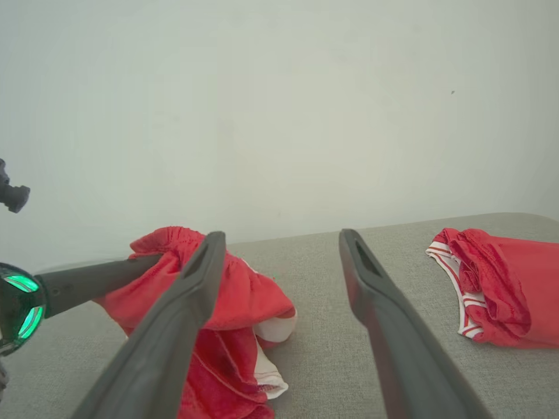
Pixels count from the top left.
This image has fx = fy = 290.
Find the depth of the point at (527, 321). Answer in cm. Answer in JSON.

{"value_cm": 21.3}

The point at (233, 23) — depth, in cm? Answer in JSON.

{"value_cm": 57.7}

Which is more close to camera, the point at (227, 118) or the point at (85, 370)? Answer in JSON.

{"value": "point at (85, 370)"}

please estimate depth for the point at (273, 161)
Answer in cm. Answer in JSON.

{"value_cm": 64.7}

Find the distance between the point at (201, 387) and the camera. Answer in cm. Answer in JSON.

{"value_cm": 21.9}

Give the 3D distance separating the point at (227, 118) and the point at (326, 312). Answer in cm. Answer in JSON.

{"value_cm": 47.7}

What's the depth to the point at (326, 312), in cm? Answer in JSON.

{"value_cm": 31.0}

